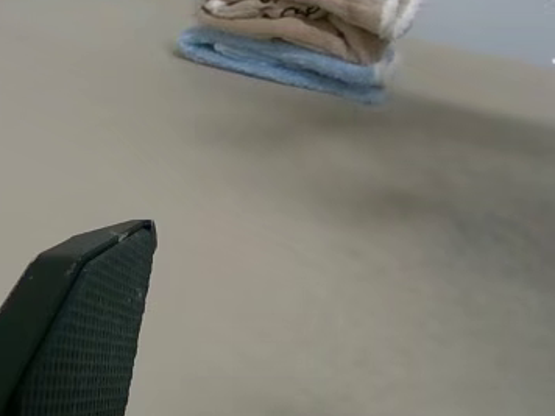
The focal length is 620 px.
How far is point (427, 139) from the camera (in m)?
0.43
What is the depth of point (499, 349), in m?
0.24
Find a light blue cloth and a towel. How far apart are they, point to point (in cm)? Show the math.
Light blue cloth: pixel (282, 63), depth ≈ 50.5 cm
Towel: pixel (323, 8), depth ≈ 47.4 cm
Offset across the image ≈ 4.8 cm
Depth offset = 50.5 - 47.4 = 3.1 cm
Distance = √(offset across the image² + depth offset²) = √(4.8² + 3.1²) = 5.7 cm
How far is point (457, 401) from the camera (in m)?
0.21
